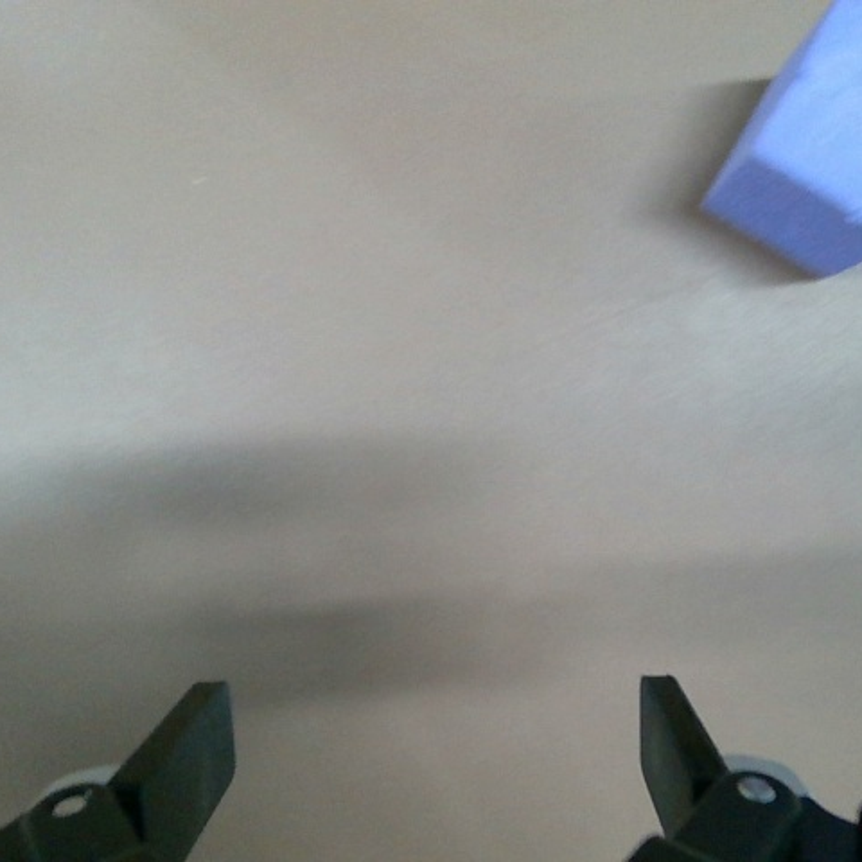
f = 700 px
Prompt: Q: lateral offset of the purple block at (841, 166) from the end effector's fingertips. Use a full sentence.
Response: The side-to-side move that centers the gripper on the purple block at (841, 166) is 129 millimeters to the right.

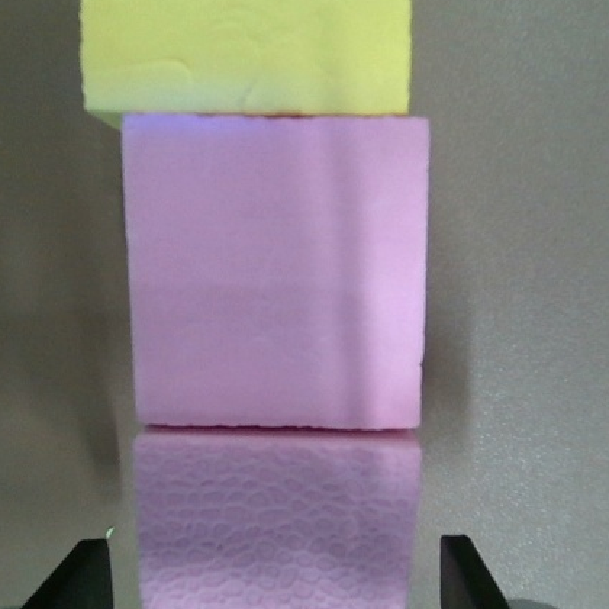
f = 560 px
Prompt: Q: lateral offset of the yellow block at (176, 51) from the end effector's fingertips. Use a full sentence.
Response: The side-to-side move that centers the gripper on the yellow block at (176, 51) is 15 millimeters to the left.

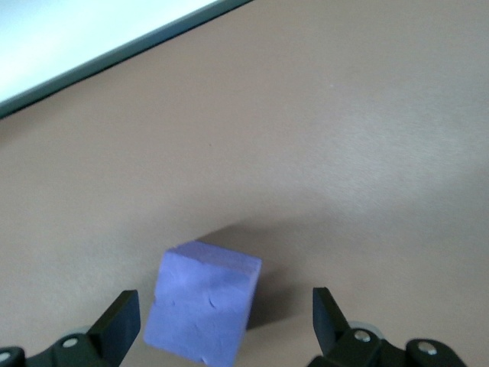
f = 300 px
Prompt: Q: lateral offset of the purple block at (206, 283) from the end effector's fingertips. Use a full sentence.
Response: The side-to-side move that centers the gripper on the purple block at (206, 283) is 14 millimeters to the left.

